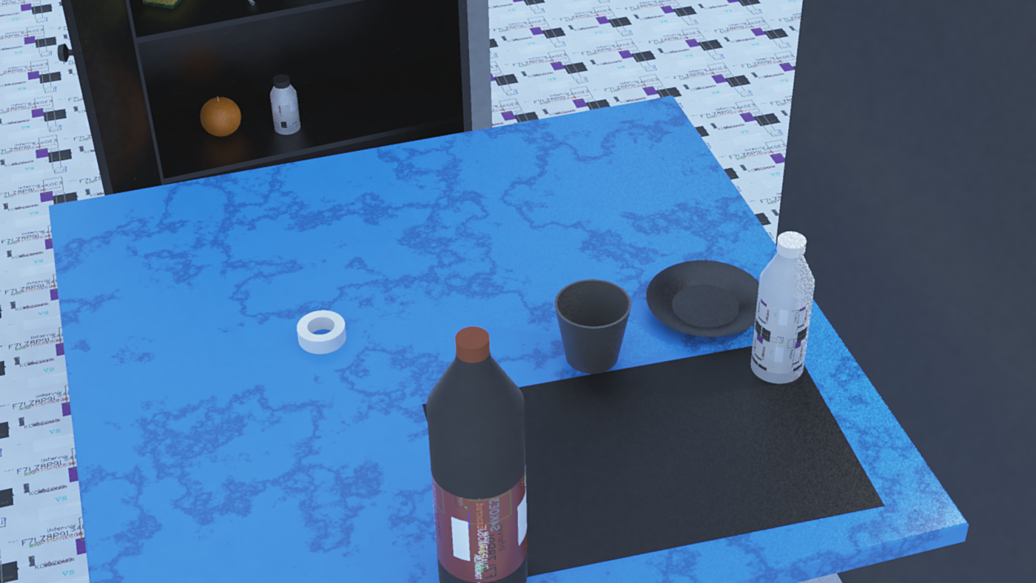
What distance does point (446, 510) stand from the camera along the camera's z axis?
1459 millimetres

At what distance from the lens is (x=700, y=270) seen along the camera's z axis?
75.26 inches

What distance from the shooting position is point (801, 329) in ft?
5.667

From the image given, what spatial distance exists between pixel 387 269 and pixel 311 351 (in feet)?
0.561

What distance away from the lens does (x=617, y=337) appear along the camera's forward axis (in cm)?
175.8

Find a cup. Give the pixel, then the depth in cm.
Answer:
(594, 311), 181.3 cm

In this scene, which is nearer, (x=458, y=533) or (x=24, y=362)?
(x=458, y=533)

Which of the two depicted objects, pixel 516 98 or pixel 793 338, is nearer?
pixel 793 338

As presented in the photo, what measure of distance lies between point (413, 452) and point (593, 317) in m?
0.272

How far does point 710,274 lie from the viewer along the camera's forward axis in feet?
6.261

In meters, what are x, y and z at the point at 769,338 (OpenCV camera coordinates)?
(0.276, 0.052, 1.735)

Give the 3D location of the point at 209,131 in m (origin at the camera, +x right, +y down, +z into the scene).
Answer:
(-0.570, -0.296, 2.926)

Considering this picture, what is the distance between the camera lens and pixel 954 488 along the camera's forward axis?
2.050 meters

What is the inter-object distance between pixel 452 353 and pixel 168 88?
1383 mm

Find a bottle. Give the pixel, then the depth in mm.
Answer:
[783, 312], 1706 mm

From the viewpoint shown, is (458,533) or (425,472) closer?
(458,533)

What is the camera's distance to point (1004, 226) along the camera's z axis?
5.913ft

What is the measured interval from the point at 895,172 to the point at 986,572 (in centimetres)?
52.3

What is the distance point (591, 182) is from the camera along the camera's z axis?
2077 millimetres
